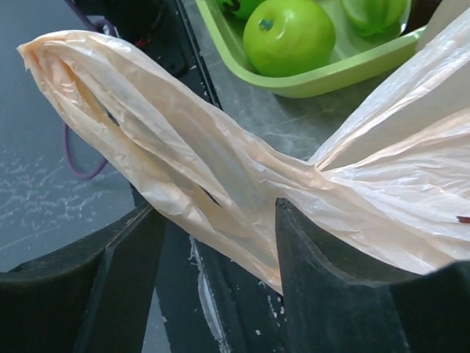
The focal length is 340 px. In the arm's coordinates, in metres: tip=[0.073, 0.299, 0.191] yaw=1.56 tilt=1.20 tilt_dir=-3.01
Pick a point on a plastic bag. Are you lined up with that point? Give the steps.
Plastic bag: pixel (419, 170)
Where the gripper would land if it went straight down: (218, 204)
Error right in the image ≈ 0.085 m
Error up in the image ≈ 0.017 m
Image right, in the arm's axes = (cos(yaw), sin(yaw)) = (cos(1.56), sin(1.56)) = (0.011, 1.000)
Image up, in the arm's axes = (-sin(yaw), cos(yaw)) = (-1.000, 0.011)
Move = error right × image right + error up × image up = 0.085 × (0.011, 1.000) + 0.017 × (-1.000, 0.011) = (-0.016, 0.085) m
New position = tip + move = (0.073, 0.299) + (-0.016, 0.085) = (0.057, 0.384) m
Length of the move = √((-0.016)² + 0.085²) = 0.086 m
Lined up (within 0.02 m)? 0.086 ≥ 0.02, so no
